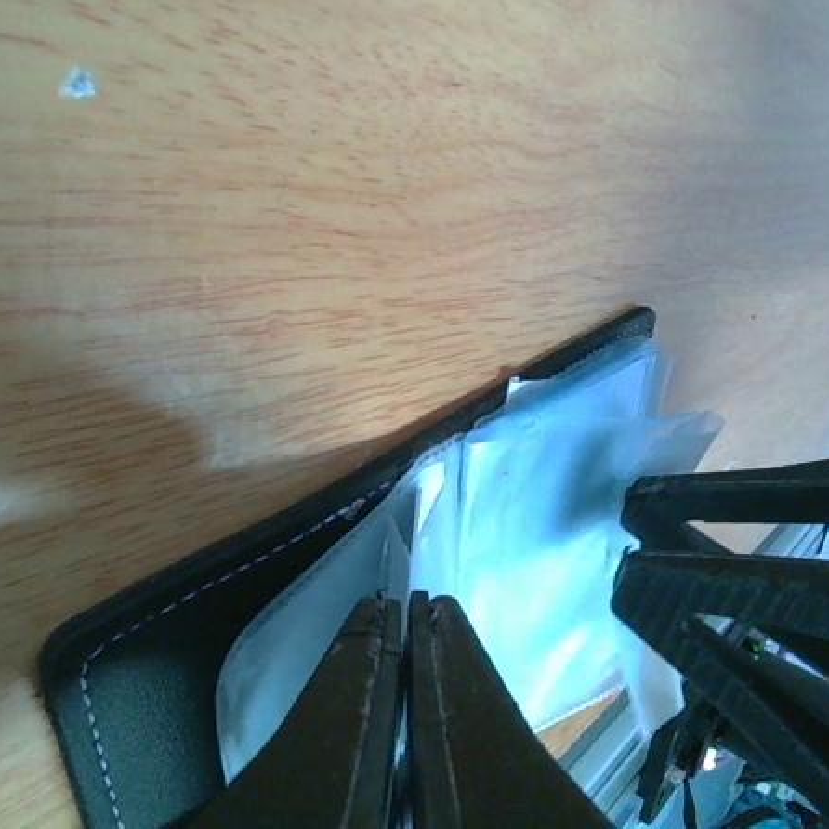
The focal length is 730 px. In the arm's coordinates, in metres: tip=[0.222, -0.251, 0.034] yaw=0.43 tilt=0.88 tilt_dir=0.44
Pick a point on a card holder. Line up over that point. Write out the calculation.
Card holder: at (132, 666)
Going straight down, the gripper lands at: (290, 562)
Error right in the image ≈ -0.026 m
Error up in the image ≈ -0.001 m
Image right, in the arm's axes = (cos(yaw), sin(yaw)) = (cos(0.43), sin(0.43)) = (0.909, 0.417)
Image up, in the arm's axes = (-sin(yaw), cos(yaw)) = (-0.417, 0.909)
Move = error right × image right + error up × image up = -0.026 × (0.909, 0.417) + (-0.001) × (-0.417, 0.909) = (-0.023, -0.012) m
Target = tip + move = (0.222, -0.251) + (-0.023, -0.012) = (0.199, -0.263) m
Distance to move = √((-0.023)² + (-0.012)²) = 0.026 m
Lined up already (within 0.02 m)? 0.026 ≥ 0.02, so no
